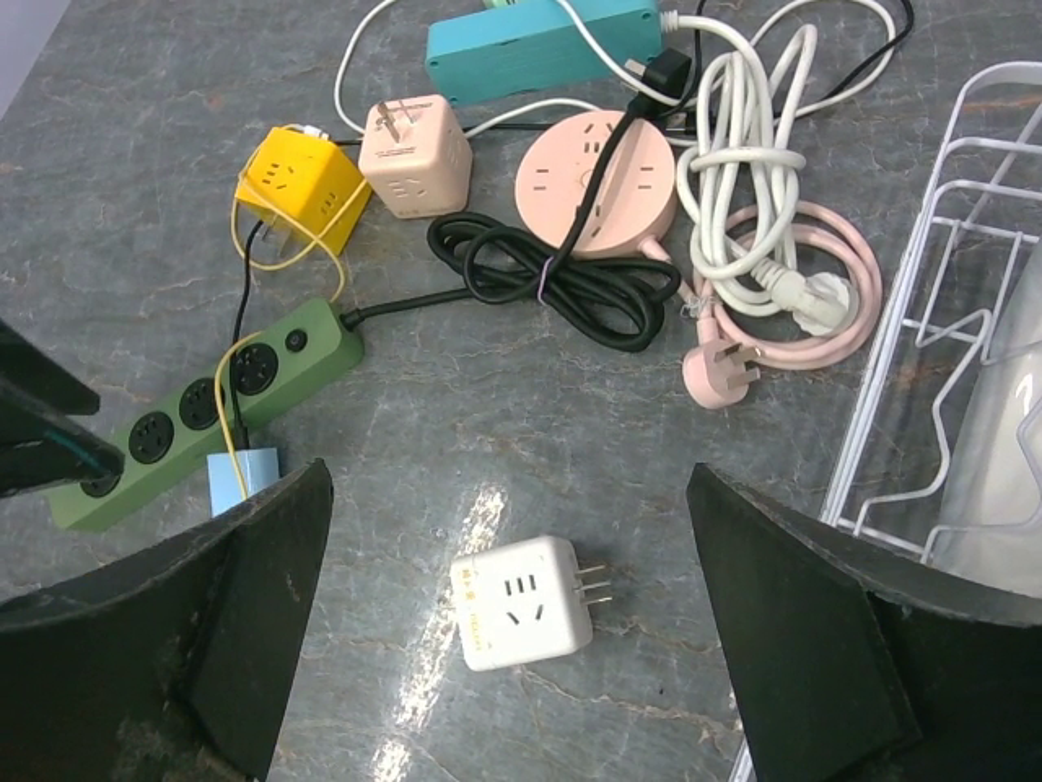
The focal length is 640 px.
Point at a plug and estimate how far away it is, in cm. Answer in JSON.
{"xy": [414, 158], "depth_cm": 39.6}
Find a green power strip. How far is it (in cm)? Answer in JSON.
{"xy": [310, 341], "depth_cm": 42.2}
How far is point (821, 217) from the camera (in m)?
0.372
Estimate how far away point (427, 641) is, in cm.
37.7
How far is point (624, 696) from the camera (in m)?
0.340
